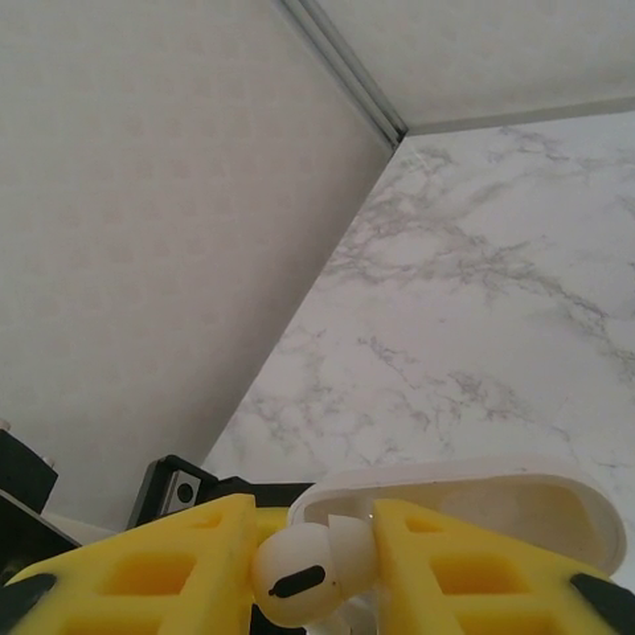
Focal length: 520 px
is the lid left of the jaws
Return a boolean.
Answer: false
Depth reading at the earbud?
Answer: 0.084 m
